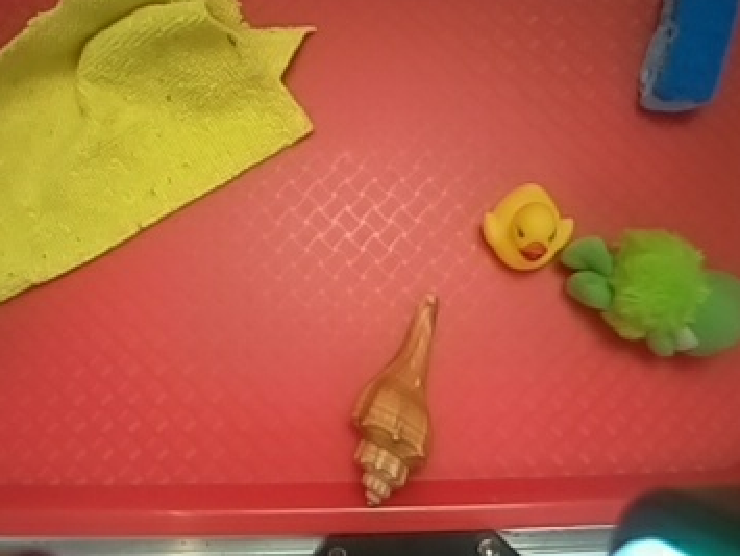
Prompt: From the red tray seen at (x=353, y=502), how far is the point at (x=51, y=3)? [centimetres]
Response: 25.2

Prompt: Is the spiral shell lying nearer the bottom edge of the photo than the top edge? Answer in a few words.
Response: Yes, nearer the bottom.

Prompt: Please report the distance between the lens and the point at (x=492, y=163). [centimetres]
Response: 29.7

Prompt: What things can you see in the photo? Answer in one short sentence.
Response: A yellow cloth, a rubber duck, a brown spiral shell, a fuzzy green toy and a blue object lie on a red surface.

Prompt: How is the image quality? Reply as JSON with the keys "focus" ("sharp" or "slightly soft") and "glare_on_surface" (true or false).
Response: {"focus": "slightly soft", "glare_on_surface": true}

